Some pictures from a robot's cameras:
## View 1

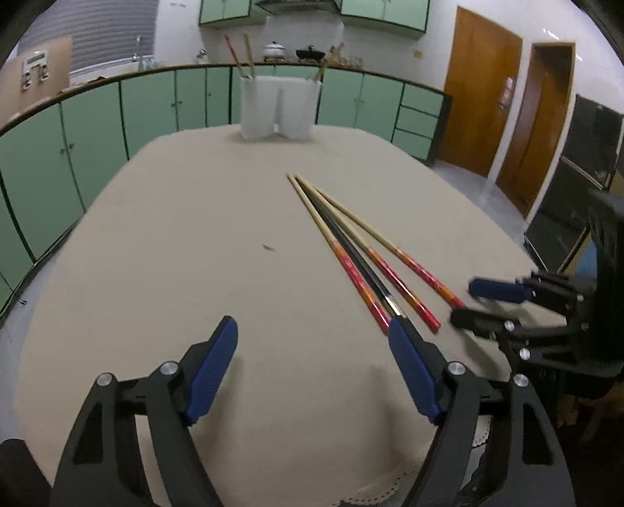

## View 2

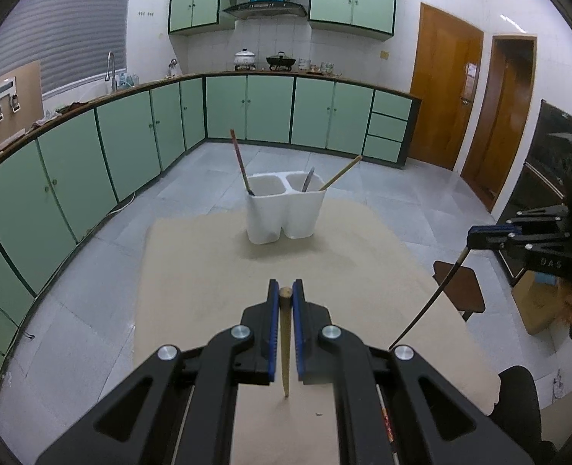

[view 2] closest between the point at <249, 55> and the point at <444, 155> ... the point at <249, 55>
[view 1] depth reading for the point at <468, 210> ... 31 cm
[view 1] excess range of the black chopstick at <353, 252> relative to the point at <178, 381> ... 13 cm
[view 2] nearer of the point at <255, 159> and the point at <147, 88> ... the point at <147, 88>
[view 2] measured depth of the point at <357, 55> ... 193 cm
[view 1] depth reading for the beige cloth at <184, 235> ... 19 cm
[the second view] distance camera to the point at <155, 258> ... 42 cm
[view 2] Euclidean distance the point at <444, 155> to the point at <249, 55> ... 261 cm
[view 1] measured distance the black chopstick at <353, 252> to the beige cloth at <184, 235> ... 15 cm
